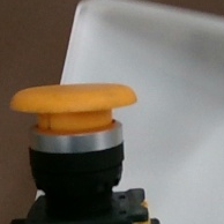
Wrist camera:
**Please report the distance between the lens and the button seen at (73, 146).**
Relative to the camera, the button seen at (73, 146) sits at a depth of 12.7 centimetres.

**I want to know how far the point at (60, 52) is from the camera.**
The point at (60, 52) is at a depth of 42.3 centimetres.

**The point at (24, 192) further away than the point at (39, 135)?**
yes

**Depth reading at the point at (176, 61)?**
From where the picture was taken, the point at (176, 61) is about 21.5 centimetres away.

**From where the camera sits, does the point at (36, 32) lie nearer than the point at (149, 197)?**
no

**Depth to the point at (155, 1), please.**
The scene depth at the point at (155, 1) is 42.0 centimetres.

